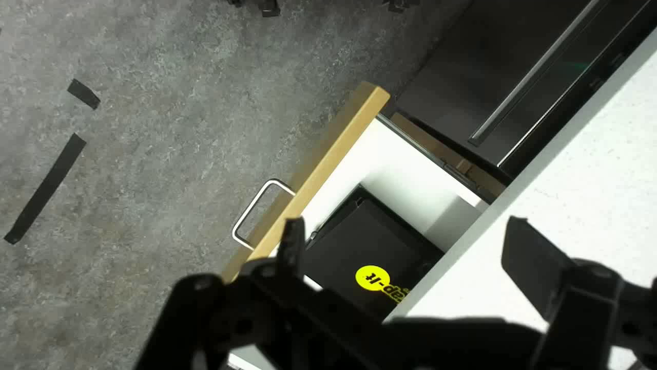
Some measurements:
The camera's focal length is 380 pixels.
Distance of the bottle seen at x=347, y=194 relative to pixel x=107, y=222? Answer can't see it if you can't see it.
can't see it
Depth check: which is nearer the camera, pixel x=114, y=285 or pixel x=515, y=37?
Pixel x=515, y=37 sits closer.
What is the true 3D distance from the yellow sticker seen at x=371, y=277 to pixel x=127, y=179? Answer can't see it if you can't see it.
My estimate is 105.1 cm.
